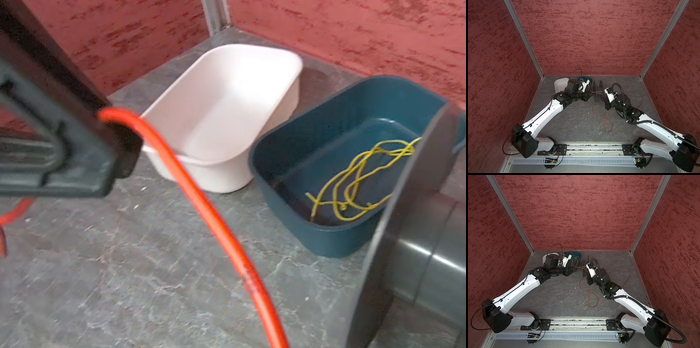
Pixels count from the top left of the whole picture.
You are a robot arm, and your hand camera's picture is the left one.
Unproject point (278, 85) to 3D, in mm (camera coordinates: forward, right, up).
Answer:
(586, 76, 132)

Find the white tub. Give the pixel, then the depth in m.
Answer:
[252, 52], 0.588 m

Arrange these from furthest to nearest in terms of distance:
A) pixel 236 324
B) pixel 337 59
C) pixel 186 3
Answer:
pixel 186 3
pixel 337 59
pixel 236 324

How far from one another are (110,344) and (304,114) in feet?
1.023

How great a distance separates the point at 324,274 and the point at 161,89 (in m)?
0.442

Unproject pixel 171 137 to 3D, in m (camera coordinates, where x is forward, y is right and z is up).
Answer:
(0.552, -0.082, 0.048)

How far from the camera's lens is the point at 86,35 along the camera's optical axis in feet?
2.288

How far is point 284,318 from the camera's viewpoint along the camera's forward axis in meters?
0.348

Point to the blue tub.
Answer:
(308, 234)

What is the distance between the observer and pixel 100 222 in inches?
19.19

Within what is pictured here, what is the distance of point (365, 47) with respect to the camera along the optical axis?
0.594m

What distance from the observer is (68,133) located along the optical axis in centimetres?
10.7

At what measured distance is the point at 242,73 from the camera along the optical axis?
61.3 centimetres

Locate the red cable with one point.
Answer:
(246,278)

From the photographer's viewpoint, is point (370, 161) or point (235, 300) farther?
point (370, 161)

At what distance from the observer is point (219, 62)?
0.602 m

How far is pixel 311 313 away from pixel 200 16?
0.669 metres

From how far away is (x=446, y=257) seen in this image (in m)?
0.211

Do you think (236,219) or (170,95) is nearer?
(236,219)

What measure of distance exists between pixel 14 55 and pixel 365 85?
0.444 metres
